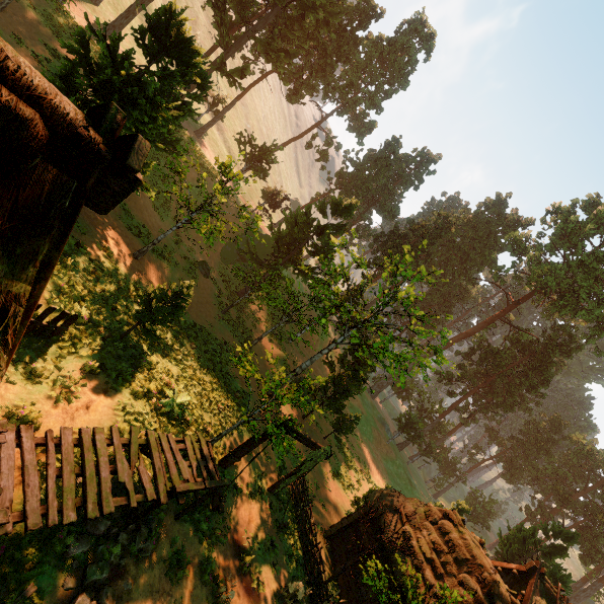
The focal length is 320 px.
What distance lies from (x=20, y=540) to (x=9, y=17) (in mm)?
27213

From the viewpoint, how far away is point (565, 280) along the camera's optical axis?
43251 millimetres

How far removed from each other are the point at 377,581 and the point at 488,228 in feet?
182

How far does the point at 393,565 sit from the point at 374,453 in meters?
24.6

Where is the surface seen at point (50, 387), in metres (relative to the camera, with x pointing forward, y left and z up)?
(9.45, 7.18, -2.43)

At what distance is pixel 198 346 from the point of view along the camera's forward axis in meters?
18.8

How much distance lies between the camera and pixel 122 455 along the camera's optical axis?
26.1 ft

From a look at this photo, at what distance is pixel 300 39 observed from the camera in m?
31.8

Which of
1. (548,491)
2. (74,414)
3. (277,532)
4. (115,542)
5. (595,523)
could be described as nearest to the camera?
(115,542)

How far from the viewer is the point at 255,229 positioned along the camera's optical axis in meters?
18.3

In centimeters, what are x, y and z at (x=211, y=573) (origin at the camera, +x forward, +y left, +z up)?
(1048, 283, -849)

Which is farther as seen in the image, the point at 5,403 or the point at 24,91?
the point at 5,403

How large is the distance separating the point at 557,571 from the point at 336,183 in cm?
4824

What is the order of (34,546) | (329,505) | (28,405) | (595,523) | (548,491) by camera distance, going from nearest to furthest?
(34,546)
(28,405)
(329,505)
(595,523)
(548,491)

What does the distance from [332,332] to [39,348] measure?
47.3 metres

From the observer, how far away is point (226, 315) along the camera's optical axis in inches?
1002

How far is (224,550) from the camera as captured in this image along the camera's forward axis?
1158cm

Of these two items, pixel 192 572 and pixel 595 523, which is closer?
pixel 192 572

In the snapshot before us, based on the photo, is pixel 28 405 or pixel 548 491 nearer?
pixel 28 405

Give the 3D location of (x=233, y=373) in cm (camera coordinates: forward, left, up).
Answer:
(2034, 422, -441)

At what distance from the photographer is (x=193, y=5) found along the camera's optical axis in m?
50.3

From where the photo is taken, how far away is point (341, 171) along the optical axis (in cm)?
4666

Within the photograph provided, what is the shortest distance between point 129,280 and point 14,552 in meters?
11.2
